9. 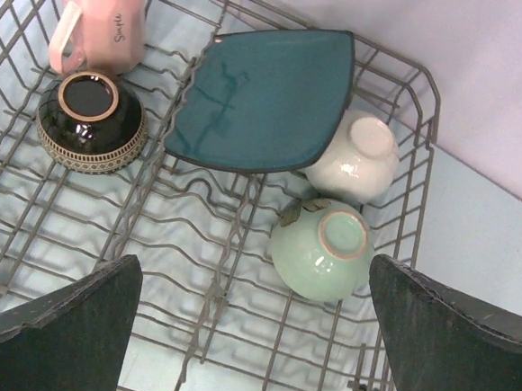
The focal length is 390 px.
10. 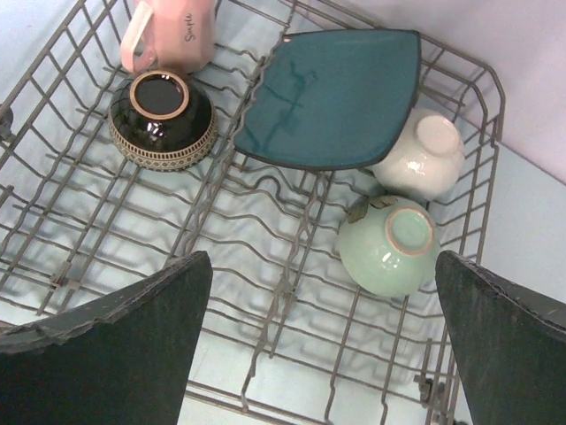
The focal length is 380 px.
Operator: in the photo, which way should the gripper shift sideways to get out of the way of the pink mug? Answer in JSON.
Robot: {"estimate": "right"}
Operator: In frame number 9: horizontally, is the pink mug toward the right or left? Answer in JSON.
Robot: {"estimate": "left"}
